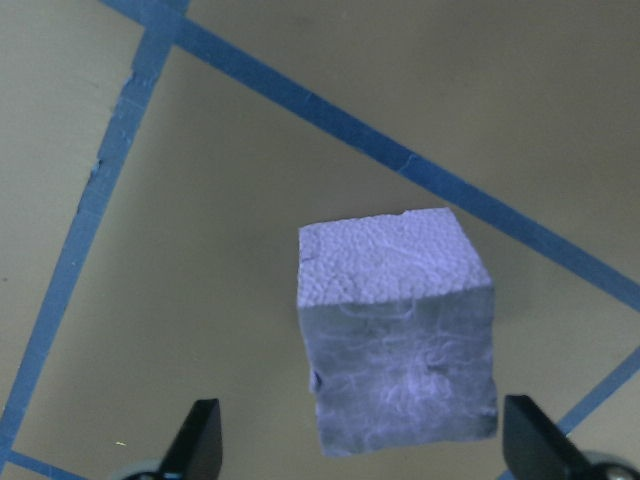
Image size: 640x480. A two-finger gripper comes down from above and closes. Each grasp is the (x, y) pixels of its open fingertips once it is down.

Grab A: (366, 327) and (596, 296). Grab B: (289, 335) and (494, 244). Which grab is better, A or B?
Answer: B

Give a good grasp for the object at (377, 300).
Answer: [[281, 336], [504, 308]]

